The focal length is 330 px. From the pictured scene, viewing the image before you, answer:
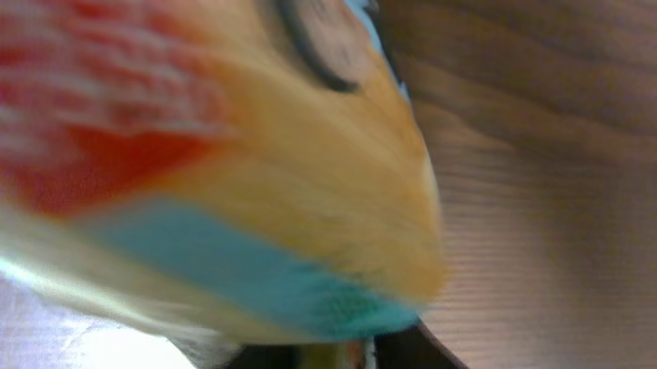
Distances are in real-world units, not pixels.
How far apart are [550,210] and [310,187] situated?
0.431 ft

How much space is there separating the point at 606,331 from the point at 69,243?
253 mm

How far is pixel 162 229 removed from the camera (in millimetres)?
85

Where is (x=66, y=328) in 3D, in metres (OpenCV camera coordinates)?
(-0.089, 0.050, 0.113)

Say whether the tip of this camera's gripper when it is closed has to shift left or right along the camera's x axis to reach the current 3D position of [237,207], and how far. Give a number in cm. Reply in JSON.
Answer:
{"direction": "left", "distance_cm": 2.3}

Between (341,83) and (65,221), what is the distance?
0.301ft

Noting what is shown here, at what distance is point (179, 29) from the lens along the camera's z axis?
0.102 m

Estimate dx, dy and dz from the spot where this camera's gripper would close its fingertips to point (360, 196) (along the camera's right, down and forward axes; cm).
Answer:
(1.1, -3.1, 0.8)

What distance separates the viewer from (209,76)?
0.101 m

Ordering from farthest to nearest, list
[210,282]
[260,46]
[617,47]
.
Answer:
[617,47]
[260,46]
[210,282]

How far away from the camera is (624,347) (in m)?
0.190

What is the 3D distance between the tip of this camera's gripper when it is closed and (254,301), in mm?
23

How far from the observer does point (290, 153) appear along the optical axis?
0.317ft

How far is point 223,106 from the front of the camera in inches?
3.87

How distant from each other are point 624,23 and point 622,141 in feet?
0.184

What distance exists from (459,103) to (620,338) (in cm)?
17.3

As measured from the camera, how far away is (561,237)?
0.540 ft

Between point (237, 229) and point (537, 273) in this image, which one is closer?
point (237, 229)

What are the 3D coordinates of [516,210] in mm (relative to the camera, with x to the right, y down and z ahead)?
(90, 13, 155)

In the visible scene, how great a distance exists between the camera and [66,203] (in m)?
0.086

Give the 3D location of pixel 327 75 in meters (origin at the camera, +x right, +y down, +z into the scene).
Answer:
(0.001, -0.038, 0.116)

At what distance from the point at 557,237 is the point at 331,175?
0.134 metres

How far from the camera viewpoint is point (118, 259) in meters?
0.086

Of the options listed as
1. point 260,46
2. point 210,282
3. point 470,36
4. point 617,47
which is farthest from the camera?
point 617,47

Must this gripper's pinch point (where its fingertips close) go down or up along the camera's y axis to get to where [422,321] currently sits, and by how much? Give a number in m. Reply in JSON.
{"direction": "down", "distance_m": 0.028}

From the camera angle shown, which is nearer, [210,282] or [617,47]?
[210,282]

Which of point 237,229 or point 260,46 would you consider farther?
point 260,46
